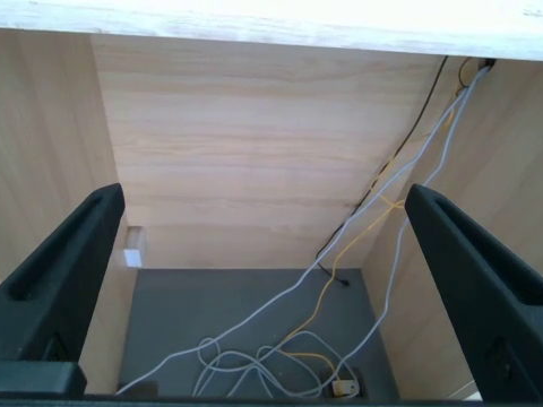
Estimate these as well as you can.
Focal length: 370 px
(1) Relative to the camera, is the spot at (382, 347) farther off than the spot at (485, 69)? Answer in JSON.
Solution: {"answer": true}
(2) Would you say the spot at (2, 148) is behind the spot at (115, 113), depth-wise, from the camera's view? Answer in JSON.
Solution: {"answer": false}
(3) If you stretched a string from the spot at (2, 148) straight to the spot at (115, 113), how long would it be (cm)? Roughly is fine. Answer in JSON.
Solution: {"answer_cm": 37}
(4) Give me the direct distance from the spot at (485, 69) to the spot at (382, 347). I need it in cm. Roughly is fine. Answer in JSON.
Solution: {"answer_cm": 74}
